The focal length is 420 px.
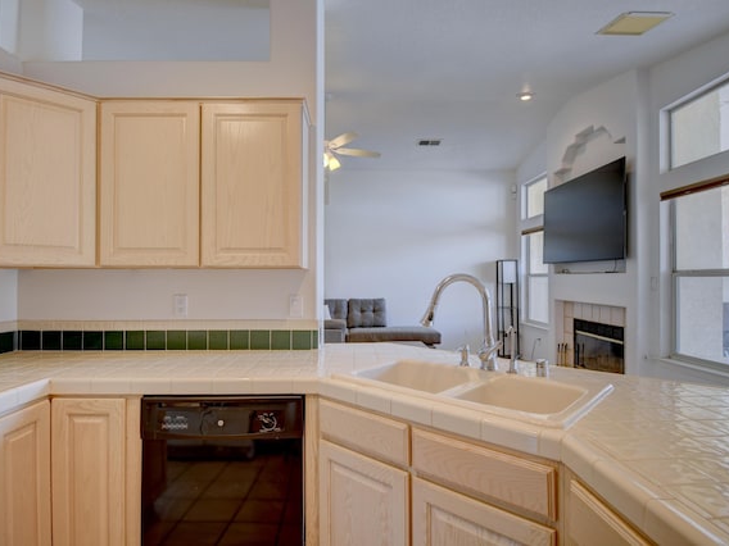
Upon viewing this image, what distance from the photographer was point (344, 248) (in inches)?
266

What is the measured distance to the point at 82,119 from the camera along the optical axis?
1.83m

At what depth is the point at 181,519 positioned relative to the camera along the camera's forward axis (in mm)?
1516

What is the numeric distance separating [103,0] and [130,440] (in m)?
2.52

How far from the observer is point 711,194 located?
3.07 metres

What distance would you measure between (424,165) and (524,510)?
20.0 feet

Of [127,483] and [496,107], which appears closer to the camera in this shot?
[127,483]

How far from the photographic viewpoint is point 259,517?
4.99 ft

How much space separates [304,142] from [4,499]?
1793 millimetres

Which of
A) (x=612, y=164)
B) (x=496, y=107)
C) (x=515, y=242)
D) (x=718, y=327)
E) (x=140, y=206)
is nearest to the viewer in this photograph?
(x=140, y=206)

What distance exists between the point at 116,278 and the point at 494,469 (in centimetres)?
202

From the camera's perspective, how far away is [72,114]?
1.81m

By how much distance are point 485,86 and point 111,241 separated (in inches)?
135

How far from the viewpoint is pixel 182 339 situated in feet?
7.03

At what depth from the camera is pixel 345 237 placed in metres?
6.75

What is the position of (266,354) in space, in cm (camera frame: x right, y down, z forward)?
(-49, 41, 207)

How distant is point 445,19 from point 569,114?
2.23 meters

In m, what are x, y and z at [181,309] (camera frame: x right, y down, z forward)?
(-0.96, 0.19, 2.17)

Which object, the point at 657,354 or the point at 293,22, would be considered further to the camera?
the point at 657,354

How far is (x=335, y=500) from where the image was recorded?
1.49 m

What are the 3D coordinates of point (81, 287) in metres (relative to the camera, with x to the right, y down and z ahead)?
(-1.49, 0.08, 2.15)

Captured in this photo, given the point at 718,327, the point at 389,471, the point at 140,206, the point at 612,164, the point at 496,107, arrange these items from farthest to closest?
1. the point at 496,107
2. the point at 612,164
3. the point at 718,327
4. the point at 140,206
5. the point at 389,471

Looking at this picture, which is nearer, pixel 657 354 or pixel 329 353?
pixel 329 353
